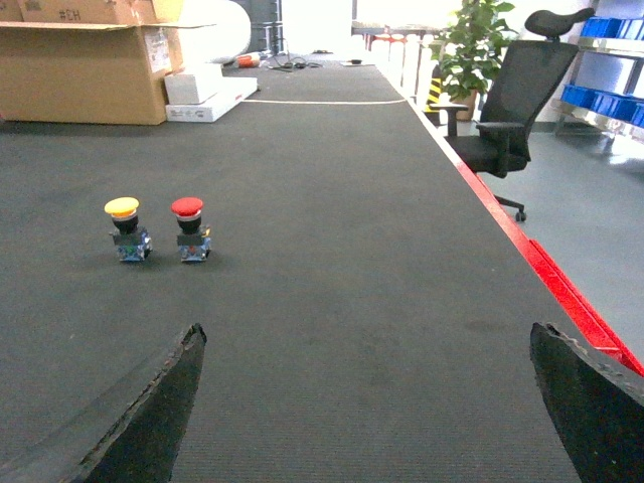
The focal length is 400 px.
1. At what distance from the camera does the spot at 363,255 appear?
About 554 mm from the camera.
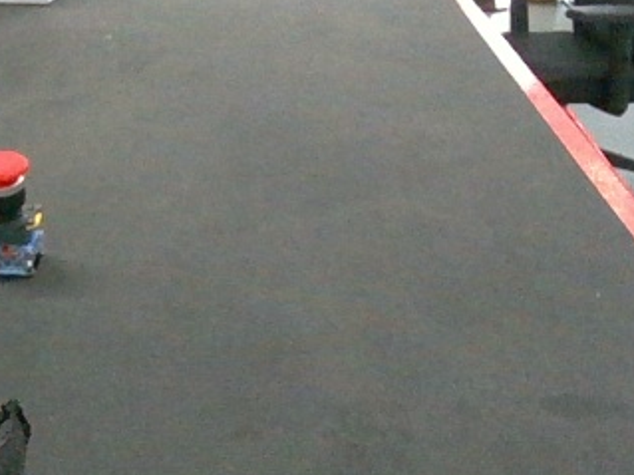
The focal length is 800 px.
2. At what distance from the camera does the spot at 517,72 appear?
About 965 mm from the camera.
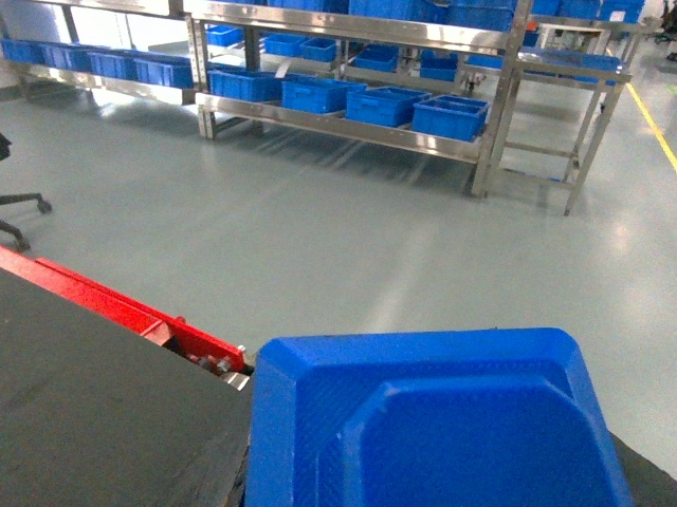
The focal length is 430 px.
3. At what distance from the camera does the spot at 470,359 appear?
About 68 mm from the camera.
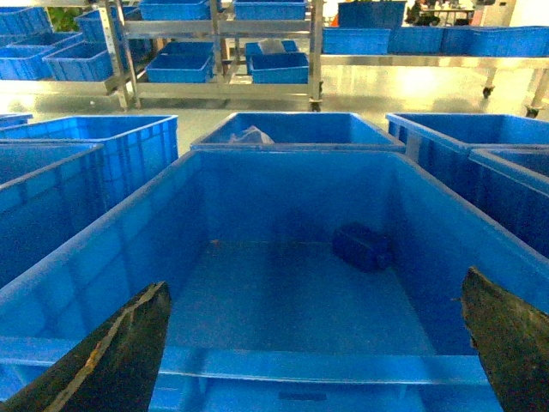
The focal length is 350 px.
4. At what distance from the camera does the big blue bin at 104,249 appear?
About 268 mm from the camera.
